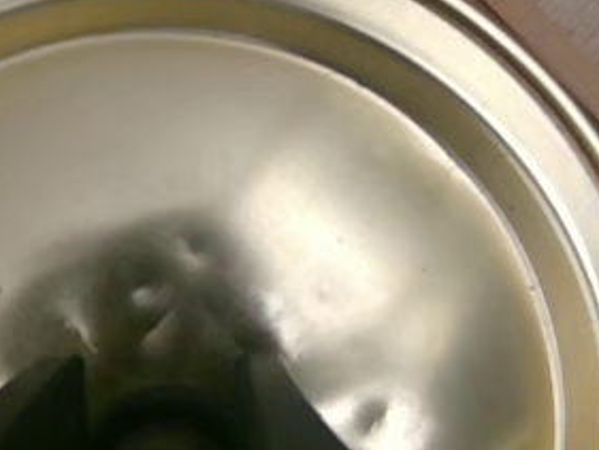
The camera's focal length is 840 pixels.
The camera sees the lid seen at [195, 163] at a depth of 13.7 centimeters.
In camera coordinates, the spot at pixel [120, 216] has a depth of 13.6 centimeters.
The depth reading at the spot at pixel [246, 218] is 13.9 centimeters.
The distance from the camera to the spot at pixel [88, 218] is 13.6 centimeters.
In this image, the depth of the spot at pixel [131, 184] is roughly 13.6 centimeters.
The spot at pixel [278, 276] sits 14.1 centimeters from the camera.
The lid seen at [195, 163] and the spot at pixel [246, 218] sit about 1.3 centimeters from each other.
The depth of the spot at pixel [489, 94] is 13.6 centimeters.
